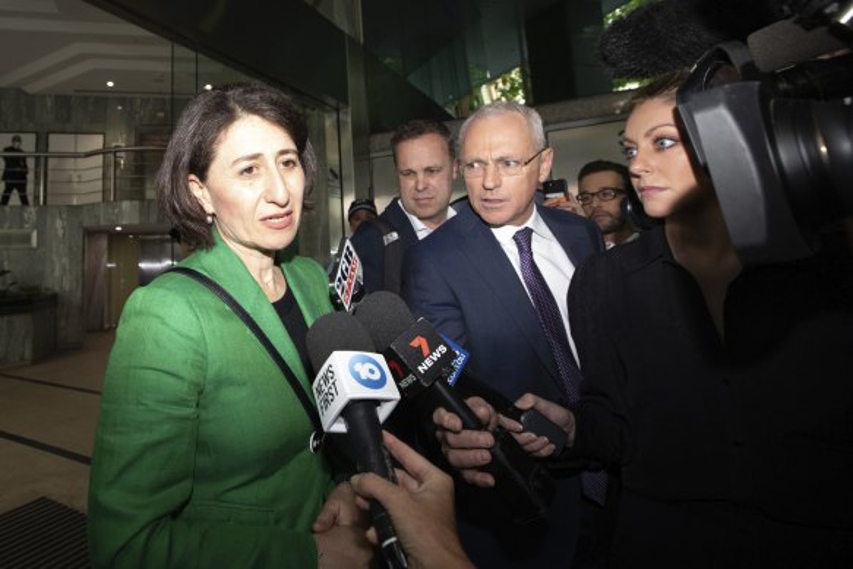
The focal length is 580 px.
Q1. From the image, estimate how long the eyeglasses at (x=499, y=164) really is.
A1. Roughly 160 mm

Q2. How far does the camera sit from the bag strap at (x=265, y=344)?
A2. Roughly 685 mm

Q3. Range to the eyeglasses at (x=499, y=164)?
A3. Roughly 1081 mm

